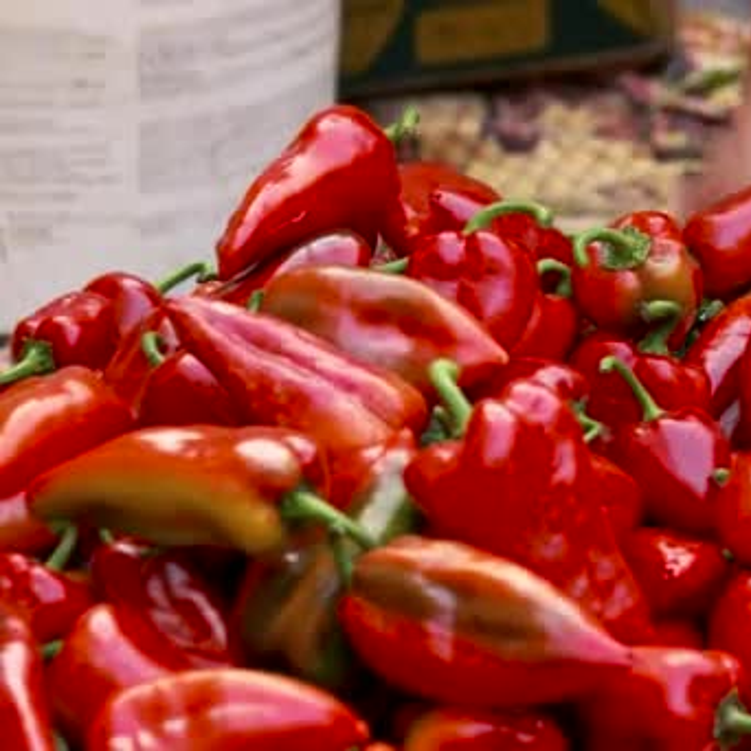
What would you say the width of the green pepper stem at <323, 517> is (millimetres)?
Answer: 8 mm.
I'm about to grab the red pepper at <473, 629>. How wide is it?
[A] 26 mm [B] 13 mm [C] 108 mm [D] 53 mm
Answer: D
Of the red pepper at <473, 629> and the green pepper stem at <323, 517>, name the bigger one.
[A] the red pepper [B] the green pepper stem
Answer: A
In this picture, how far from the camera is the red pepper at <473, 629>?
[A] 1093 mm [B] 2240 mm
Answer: A
